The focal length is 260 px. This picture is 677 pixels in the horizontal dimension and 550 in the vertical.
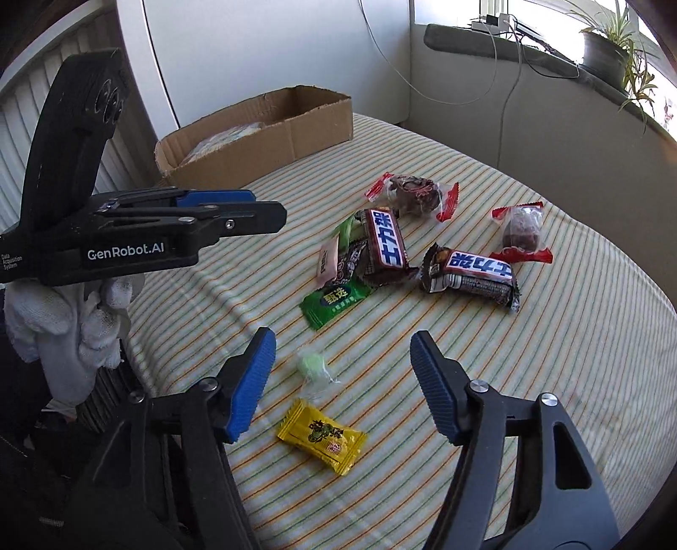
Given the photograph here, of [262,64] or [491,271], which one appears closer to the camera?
[491,271]

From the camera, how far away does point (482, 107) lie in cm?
48.1

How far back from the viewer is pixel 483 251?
0.199m

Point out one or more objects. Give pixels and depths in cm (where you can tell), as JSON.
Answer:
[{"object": "yellow foil candy", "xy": [322, 442], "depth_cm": 11.5}, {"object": "tabletop", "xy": [550, 339], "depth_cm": 14.3}, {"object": "green packet", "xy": [334, 303], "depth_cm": 17.2}, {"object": "small clear-wrapped green candy", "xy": [313, 368]}]

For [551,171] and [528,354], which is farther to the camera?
[551,171]

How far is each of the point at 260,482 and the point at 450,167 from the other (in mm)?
349

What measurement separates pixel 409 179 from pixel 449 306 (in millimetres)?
117

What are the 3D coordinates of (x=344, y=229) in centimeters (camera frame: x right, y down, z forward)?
(0.3, -3.0, 20.2)

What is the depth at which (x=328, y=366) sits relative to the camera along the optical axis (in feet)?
0.499

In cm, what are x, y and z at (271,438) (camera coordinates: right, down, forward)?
(-4.0, 10.0, 12.4)

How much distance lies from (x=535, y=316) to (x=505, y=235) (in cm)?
7.0

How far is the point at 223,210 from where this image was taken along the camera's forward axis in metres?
0.126

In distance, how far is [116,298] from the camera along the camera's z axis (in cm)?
9.7

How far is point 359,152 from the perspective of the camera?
31.1 cm

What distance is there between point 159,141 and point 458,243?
1.389ft

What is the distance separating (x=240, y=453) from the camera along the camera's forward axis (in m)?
0.118

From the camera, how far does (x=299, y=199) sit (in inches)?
10.12

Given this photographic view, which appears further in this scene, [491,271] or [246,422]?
[491,271]
